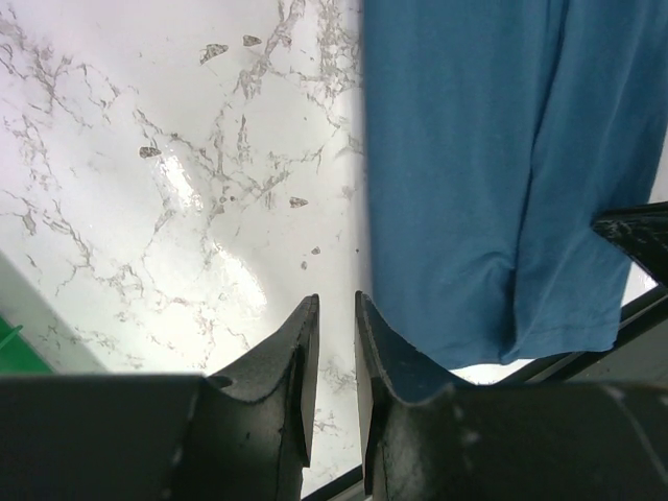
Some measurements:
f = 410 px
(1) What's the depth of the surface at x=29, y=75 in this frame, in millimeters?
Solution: 193 millimeters
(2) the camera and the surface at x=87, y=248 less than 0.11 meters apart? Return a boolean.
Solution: false
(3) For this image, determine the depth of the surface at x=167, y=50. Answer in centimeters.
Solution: 20.4 centimeters
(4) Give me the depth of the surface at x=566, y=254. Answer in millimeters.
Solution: 301 millimeters
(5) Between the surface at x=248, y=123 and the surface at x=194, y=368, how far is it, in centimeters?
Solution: 15.8 centimeters
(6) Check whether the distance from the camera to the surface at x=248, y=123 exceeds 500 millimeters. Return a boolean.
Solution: false
